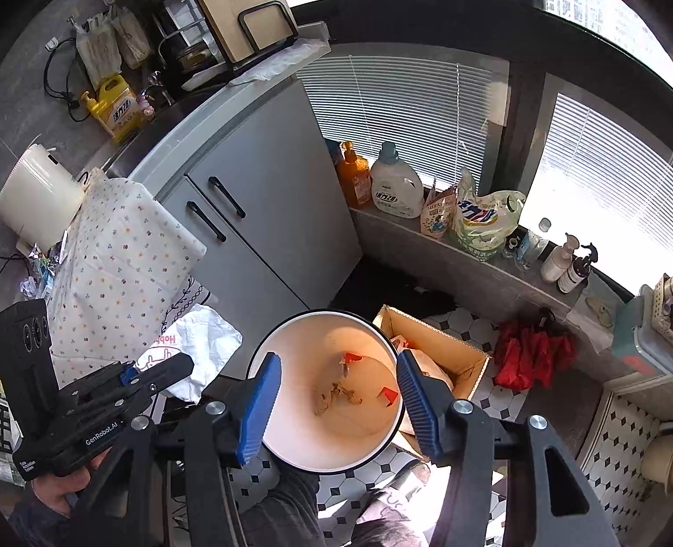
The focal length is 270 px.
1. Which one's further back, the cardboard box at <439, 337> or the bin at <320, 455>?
the cardboard box
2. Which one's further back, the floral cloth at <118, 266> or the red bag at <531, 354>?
the red bag
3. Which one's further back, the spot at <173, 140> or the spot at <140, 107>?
the spot at <140, 107>
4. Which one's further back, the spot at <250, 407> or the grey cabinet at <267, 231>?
the grey cabinet at <267, 231>
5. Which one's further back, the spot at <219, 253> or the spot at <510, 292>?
the spot at <510, 292>
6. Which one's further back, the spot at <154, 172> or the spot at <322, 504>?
the spot at <322, 504>
